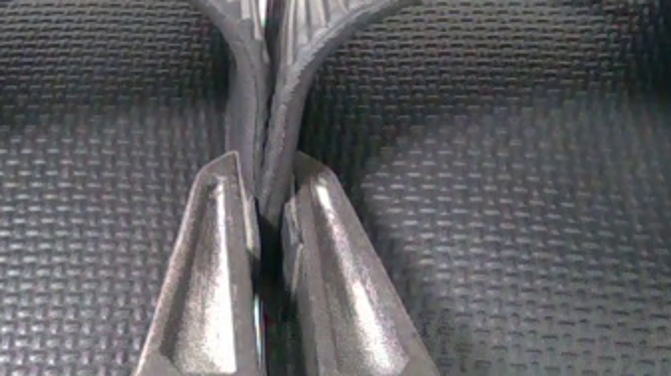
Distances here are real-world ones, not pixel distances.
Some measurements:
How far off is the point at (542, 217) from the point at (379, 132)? about 3.4 centimeters
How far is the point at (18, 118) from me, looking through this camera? about 12.5 centimeters
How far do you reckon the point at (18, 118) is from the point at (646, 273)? about 12.2 centimeters
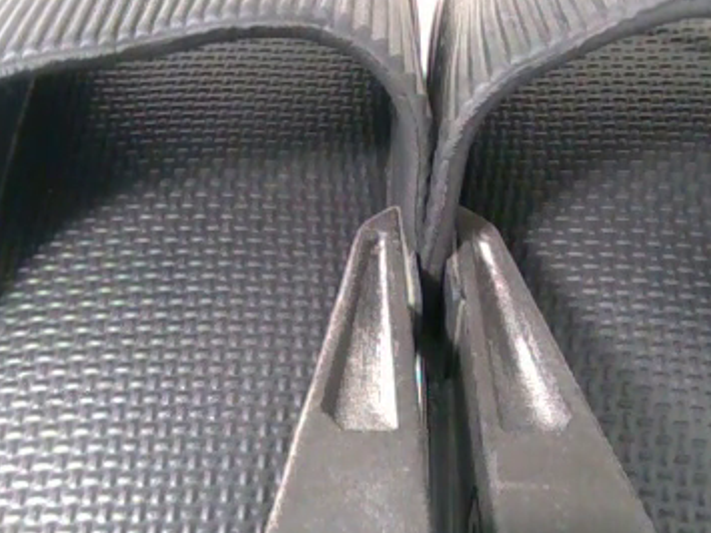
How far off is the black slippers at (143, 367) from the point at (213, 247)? about 2.7 centimeters
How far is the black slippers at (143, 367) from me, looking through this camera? about 12.1 centimeters
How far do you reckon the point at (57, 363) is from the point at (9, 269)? about 2.3 centimeters
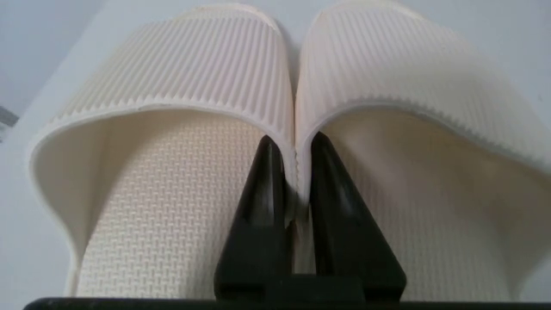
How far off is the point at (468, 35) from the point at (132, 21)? about 21.0 centimeters
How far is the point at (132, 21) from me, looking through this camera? about 18.5 centimeters
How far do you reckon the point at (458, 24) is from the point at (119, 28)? about 21.3 centimeters
